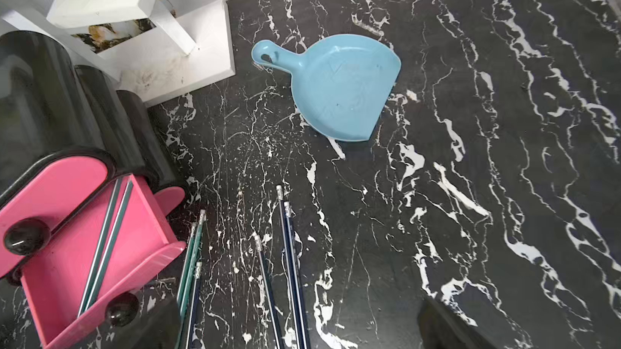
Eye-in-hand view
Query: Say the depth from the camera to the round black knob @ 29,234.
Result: around 234 mm
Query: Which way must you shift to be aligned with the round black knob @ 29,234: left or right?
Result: left
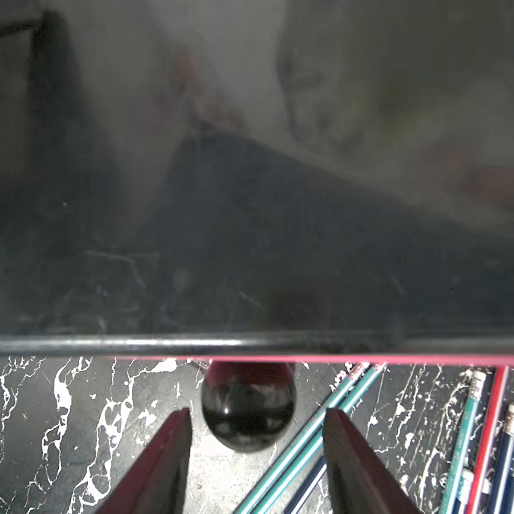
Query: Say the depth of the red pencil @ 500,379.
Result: around 214 mm
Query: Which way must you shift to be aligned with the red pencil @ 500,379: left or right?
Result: right
